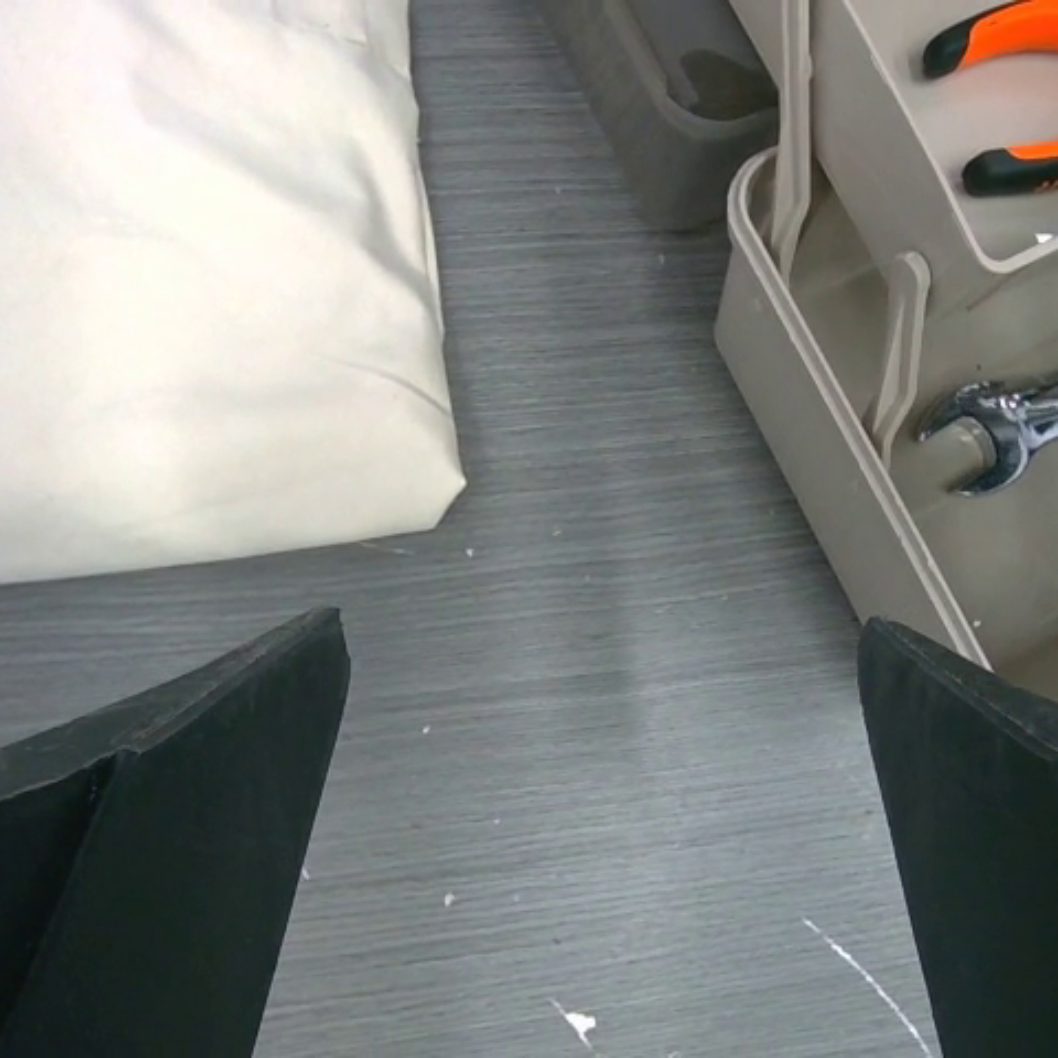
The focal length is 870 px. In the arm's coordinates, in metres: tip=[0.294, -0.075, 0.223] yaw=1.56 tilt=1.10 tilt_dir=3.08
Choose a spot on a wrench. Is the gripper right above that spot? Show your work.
Wrench: at (1012, 424)
Going straight down, the gripper lands at: (550, 680)
Error right in the picture ≈ 0.198 m
Error up in the picture ≈ 0.112 m
Picture right, in the arm's axes = (cos(yaw), sin(yaw)) = (cos(1.56), sin(1.56)) = (0.011, 1.000)
Picture up, in the arm's axes = (-sin(yaw), cos(yaw)) = (-1.000, 0.011)
Move = error right · picture right + error up · picture up = 0.198 · (0.011, 1.000) + 0.112 · (-1.000, 0.011) = (-0.110, 0.199) m
Goal = tip + move = (0.294, -0.075) + (-0.110, 0.199) = (0.184, 0.124) m
Distance to move = √((-0.110)² + 0.199²) = 0.227 m
Lined up (within 0.02 m)? 0.227 ≥ 0.02, so no
